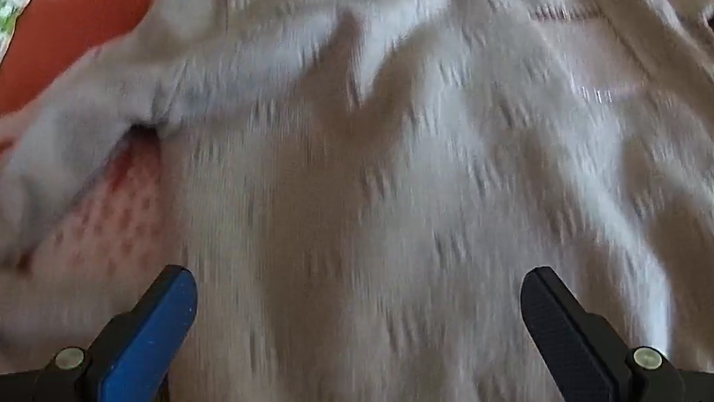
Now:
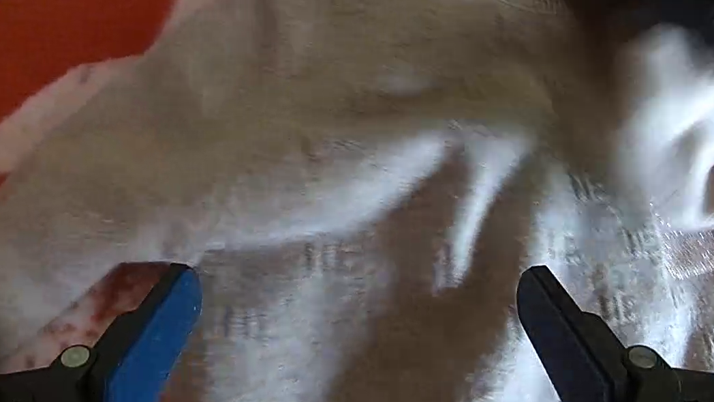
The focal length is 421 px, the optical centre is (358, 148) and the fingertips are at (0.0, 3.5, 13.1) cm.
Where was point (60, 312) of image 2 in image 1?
[83, 188]
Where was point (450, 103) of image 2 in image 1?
[353, 3]
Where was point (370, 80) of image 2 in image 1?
[293, 1]
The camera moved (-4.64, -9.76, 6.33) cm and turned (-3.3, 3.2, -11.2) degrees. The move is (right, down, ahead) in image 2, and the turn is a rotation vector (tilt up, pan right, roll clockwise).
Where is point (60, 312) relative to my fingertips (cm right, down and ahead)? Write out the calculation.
In image 1: (83, 188)
Lens distortion: too large to triangulate
Estimated depth ~ 15.3 cm
Right of the camera ~ -14.3 cm
Down from the camera ~ 7.9 cm
Offset = (right, down, depth) - fingertips = (-14.3, 7.9, 15.3) - (0.0, 3.5, 13.1) = (-14.3, 4.4, 2.2) cm
Between the fingers? no
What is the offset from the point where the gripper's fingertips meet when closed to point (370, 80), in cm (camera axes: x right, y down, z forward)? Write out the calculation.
In image 1: (293, 1)
Lens distortion: too large to triangulate
Estimated depth ~ 20.6 cm
Right of the camera = (x - centre x) * depth / focal length = (370 - 358) * 20.6 / 421 = 0.6 cm
Down from the camera = (y - centre y) * depth / focal length = (80 - 148) * 20.6 / 421 = -3.3 cm
Offset = (right, down, depth) - fingertips = (0.6, -3.3, 20.6) - (0.0, 3.5, 13.1) = (0.6, -6.8, 7.5) cm
Between the fingers? no
